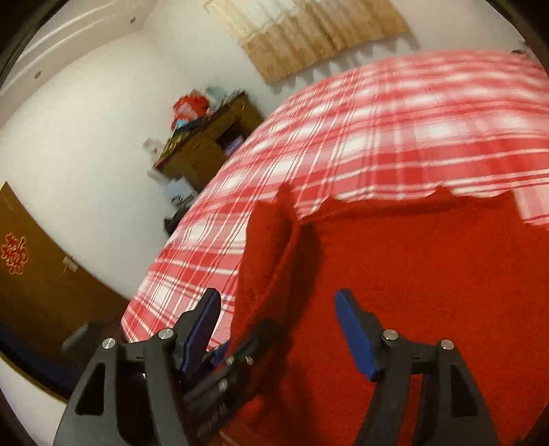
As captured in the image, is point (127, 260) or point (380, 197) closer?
point (380, 197)

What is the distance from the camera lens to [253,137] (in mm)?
805

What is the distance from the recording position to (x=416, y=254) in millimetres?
160

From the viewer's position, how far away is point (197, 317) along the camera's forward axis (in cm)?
8.5

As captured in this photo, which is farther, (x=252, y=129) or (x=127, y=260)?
(x=252, y=129)

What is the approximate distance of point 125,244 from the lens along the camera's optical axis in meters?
1.586

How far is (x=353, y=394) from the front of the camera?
0.119m

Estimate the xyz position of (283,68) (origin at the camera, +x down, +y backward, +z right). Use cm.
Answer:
(-160.8, -154.5, 6.9)

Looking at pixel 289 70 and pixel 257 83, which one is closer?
pixel 289 70

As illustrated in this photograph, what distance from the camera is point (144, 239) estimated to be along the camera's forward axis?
173.6 cm

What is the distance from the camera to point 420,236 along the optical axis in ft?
0.549

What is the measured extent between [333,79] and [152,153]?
167.8 centimetres

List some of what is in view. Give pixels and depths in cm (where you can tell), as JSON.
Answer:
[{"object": "garment", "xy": [429, 274], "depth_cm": 14.2}, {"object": "brown door", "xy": [34, 274]}]

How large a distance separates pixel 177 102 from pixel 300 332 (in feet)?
8.099

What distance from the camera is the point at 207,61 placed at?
170.1cm

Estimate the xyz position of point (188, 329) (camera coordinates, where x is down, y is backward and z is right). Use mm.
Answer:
(39, -77, -37)

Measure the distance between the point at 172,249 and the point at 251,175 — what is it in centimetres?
27.3

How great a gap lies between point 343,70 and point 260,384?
2167 millimetres
